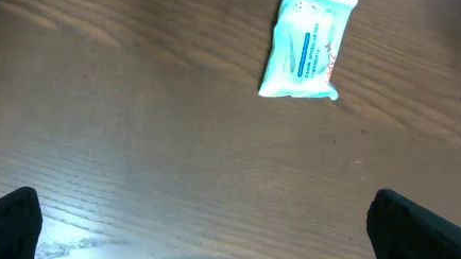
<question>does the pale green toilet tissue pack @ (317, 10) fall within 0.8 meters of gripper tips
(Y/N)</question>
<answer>Y</answer>
